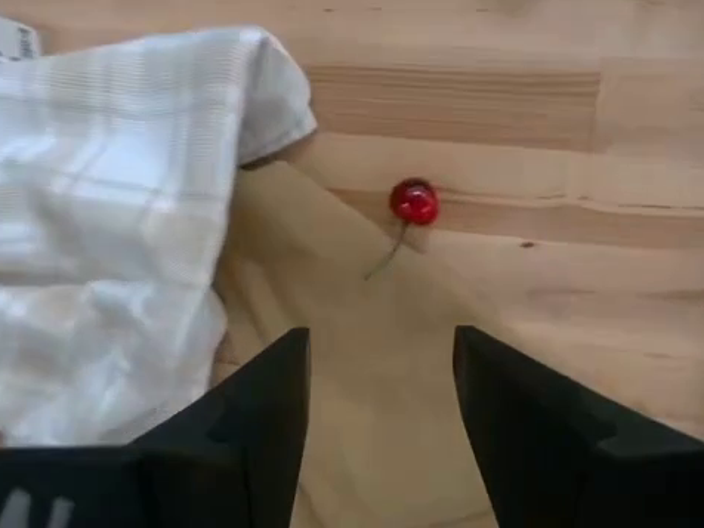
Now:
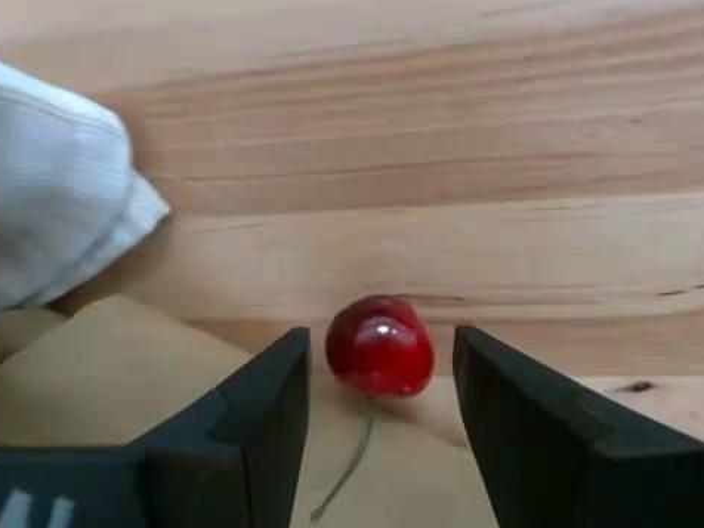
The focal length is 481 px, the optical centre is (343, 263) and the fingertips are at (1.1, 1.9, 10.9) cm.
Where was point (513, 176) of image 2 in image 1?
[479, 133]
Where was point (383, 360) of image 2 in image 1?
[416, 205]
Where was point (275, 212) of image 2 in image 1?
[369, 134]
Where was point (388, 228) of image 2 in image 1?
[420, 149]
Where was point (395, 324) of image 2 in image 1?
[424, 190]
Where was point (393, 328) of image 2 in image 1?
[423, 192]
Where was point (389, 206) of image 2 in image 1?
[423, 139]
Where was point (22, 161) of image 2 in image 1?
[279, 87]
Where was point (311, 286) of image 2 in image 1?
[381, 173]
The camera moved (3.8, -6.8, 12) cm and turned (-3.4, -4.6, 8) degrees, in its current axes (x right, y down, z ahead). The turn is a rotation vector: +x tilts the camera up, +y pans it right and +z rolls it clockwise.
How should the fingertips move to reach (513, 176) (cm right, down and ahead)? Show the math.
Match in image 1: (479, 133)
Lens distortion: small
Corrected for the turn = (479, 133) rotated by (3.4, 4.6, -8) degrees = (502, 77)
Disparity in y = 77 − 176 = -99 px
Pixels from centre = 77 − 263 = -186 px
Depth = (focal length × move down − pixels from centre × move ahead) / disparity = (481 × (-6.8) − (-186) × 12) / (-99) = (-3270.8 − (-2232)) / (-99) = -1038.8 / (-99) = 10.5 cm
Right of the camera = (x − centre x) × depth / focal length = (513 − 343) × 10.5 / 481 = 3.7 cm
Down from the camera = (y − centre y) × depth / focal length = (176 − 263) × 10.5 / 481 = -1.9 cm
From the fingertips = (right, down, depth) − fingertips = (3.7, -1.9, 10.5) − (1.1, 1.9, 10.9) = (2.6, -3.8, -0.4) cm
Would the fingertips close on that exact spot? no
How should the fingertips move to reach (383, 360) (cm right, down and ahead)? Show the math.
Match in image 1: (416, 205)
Lens distortion: small
Corrected for the turn = (416, 205) rotated by (3.4, 4.6, -8) degrees = (446, 162)
Disparity in y = 162 − 360 = -198 px
Pixels from centre = 162 − 263 = -101 px
Depth = (focal length × move down − pixels from centre × move ahead) / disparity = (481 × (-6.8) − (-101) × 12) / (-198) = (-3270.8 − (-1212)) / (-198) = -2058.8 / (-198) = 10.4 cm
Right of the camera = (x − centre x) × depth / focal length = (383 − 343) × 10.4 / 481 = 0.9 cm
Down from the camera = (y − centre y) × depth / focal length = (360 − 263) × 10.4 / 481 = 2.1 cm
From the fingertips = (right, down, depth) − fingertips = (0.9, 2.1, 10.4) − (1.1, 1.9, 10.9) = (-0.2, 0.2, -0.5) cm
Would the fingertips close on that exact spot? yes
